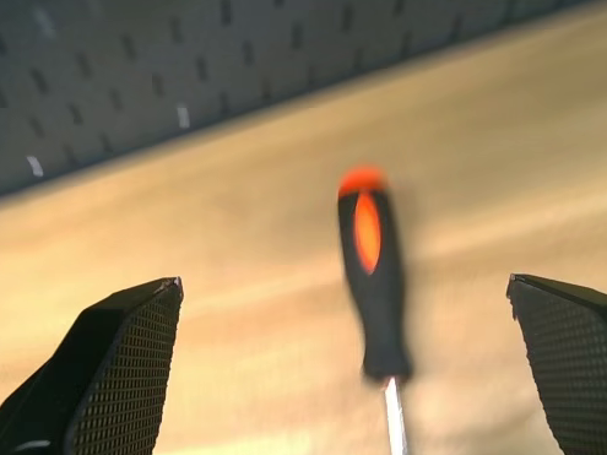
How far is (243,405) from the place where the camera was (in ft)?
0.665

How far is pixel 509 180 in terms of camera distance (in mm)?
216

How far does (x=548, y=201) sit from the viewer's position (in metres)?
0.206

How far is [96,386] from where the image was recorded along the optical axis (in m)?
0.063

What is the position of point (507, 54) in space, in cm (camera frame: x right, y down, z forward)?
(10.4, -8.9, 24.8)

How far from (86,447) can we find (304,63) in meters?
0.224

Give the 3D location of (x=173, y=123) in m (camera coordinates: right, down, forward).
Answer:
(-0.074, -0.059, 0.278)

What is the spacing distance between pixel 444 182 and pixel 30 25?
20.0 centimetres

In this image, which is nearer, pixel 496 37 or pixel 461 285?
pixel 461 285

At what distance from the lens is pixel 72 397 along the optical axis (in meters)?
0.061

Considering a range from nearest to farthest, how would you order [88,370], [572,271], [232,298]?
[88,370] < [572,271] < [232,298]

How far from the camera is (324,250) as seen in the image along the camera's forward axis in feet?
0.742

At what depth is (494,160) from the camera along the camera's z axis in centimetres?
22.3

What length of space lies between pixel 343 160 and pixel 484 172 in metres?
0.069

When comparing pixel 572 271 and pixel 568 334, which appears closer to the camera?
pixel 568 334

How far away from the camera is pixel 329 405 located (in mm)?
193

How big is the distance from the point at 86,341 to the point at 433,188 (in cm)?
18.4

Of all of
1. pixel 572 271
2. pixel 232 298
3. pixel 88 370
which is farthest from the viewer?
pixel 232 298

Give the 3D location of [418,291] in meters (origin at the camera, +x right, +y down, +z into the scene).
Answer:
(0.050, 0.028, 0.206)

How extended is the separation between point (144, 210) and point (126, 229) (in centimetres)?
1.5

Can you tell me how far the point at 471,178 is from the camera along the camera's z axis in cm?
22.2

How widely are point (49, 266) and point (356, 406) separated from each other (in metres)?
0.201

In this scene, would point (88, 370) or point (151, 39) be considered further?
point (151, 39)
